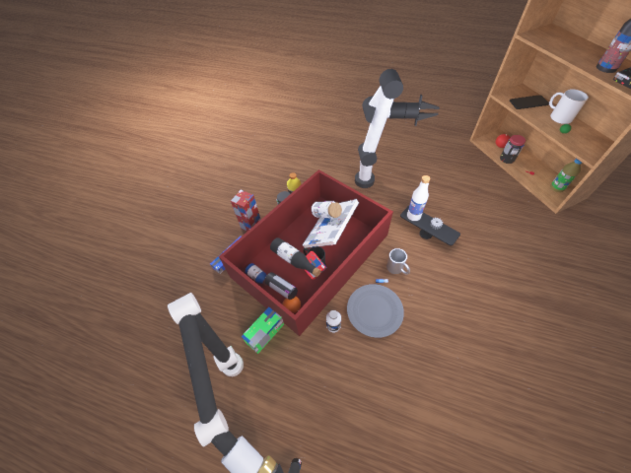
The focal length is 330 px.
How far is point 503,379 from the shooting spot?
1134 mm

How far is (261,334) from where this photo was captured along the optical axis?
3.879 ft

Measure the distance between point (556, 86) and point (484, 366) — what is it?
50.69 inches

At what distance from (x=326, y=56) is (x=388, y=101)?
4.580 feet

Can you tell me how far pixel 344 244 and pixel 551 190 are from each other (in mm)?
1044

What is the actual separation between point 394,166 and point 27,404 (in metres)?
1.82

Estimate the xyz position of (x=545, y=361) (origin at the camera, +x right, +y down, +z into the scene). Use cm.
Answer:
(81.0, 43.9, 116.2)

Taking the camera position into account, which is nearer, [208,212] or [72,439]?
[72,439]

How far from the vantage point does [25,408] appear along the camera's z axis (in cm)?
115.0

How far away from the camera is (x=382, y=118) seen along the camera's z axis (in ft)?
4.46

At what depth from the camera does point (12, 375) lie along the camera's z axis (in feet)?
3.99

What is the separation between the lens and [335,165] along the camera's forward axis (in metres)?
1.77

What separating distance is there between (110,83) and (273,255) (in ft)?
6.38

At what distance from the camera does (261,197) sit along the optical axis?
1.66 metres

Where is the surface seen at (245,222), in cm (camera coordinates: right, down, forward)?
(-31.5, -6.4, 147.9)

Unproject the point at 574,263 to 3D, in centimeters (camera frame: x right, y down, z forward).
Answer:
(107.7, 11.3, 137.5)

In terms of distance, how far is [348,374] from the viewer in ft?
3.82

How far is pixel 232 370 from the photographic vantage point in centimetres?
115.9

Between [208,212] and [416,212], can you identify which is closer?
[416,212]

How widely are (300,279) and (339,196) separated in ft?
1.41

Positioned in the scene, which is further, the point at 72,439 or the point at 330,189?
the point at 330,189
